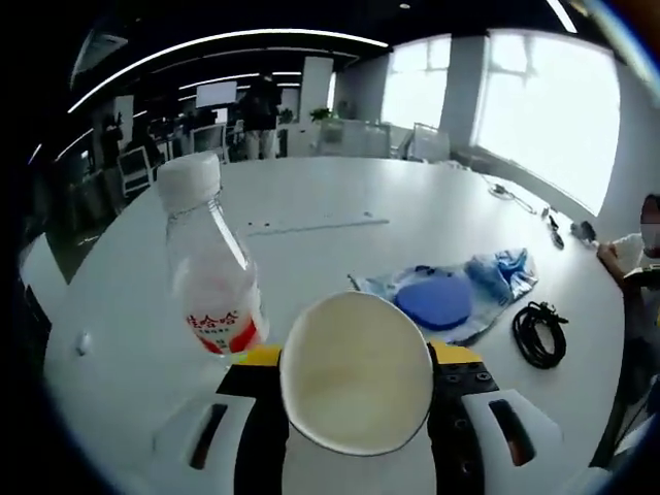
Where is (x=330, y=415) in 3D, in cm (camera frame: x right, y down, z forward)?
(-0.9, 6.6, 7.2)

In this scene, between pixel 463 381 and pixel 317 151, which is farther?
pixel 317 151

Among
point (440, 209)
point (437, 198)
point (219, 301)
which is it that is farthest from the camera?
point (437, 198)

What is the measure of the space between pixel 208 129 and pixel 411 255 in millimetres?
2501

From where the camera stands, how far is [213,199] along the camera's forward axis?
8.4 cm

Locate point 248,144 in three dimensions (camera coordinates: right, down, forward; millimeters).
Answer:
(-1206, -1276, 2116)

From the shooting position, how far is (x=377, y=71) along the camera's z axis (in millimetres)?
3469

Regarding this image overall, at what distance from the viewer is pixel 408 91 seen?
2.945m

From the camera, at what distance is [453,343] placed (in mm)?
201

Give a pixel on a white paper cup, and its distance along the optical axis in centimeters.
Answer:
(356, 397), 8.0 centimeters

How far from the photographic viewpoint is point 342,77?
4561 mm

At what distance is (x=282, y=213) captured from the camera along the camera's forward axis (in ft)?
1.334

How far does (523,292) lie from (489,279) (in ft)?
0.314

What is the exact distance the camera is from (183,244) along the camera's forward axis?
7.9 centimetres

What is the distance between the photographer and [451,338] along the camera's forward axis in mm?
203

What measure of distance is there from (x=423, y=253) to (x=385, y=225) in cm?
9.8

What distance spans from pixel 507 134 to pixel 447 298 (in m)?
2.544

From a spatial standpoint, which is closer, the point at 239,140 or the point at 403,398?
the point at 403,398

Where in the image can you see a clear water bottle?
[213, 281]
